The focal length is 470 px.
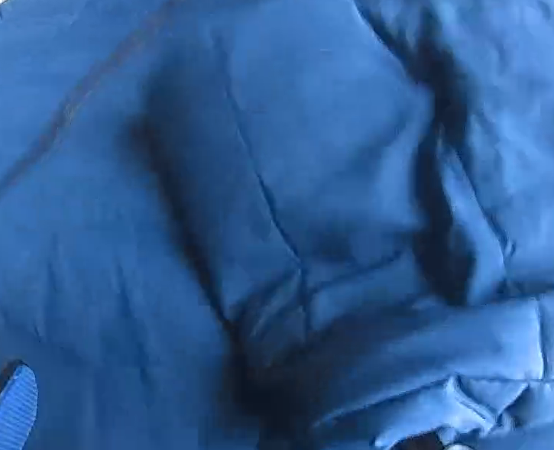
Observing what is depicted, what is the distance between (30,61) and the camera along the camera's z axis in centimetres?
30.8

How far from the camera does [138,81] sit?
0.26 meters

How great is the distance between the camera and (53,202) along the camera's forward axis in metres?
0.20

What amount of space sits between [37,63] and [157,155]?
0.590ft

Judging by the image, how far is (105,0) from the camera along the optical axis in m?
0.36

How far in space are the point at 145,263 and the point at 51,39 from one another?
0.26 meters

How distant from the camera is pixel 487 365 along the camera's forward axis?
0.337 feet

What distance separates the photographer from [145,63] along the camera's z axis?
0.27 m

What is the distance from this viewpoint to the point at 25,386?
0.09 m

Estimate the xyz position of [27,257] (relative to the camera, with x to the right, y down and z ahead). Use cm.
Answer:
(-10.2, 1.3, 17.5)

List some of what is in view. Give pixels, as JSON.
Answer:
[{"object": "sleeve", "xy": [452, 170]}]

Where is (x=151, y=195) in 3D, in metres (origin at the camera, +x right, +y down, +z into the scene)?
(-0.053, -0.013, 0.194)

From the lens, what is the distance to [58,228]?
0.18 m

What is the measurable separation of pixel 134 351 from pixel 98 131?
13.2 centimetres
